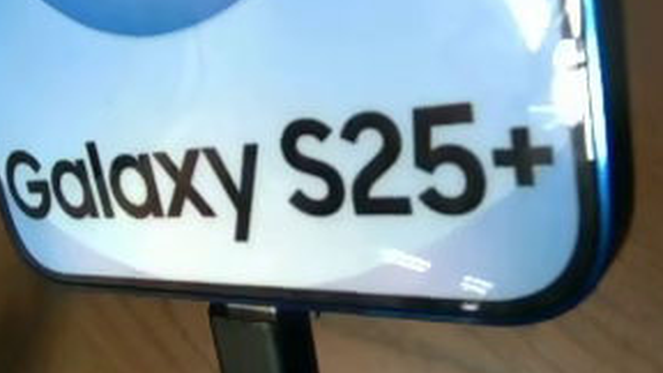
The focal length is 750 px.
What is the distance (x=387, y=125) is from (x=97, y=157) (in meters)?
0.031

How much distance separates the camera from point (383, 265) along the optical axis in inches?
2.57

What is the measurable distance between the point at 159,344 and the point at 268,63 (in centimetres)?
28.9

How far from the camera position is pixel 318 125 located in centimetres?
6.4

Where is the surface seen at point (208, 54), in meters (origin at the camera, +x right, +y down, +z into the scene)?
(-0.011, -0.012, 0.066)

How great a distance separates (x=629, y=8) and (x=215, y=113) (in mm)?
225

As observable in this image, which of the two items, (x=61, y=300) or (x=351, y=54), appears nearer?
(x=351, y=54)

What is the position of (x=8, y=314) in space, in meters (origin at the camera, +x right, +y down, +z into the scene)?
(-0.175, 0.069, 0.388)

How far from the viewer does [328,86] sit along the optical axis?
2.48 inches

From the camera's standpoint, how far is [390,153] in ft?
0.205

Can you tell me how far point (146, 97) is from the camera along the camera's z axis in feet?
0.230

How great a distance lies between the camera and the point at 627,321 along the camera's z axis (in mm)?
239

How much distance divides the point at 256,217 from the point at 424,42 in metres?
0.022

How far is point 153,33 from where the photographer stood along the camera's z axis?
6.8 centimetres

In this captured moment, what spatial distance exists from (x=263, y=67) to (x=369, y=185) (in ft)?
0.044

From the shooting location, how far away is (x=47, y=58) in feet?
0.242

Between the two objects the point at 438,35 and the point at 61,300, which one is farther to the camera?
the point at 61,300

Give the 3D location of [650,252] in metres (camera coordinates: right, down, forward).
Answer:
(0.099, 0.021, 0.240)

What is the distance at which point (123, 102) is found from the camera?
0.234ft

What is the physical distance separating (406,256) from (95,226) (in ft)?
0.111
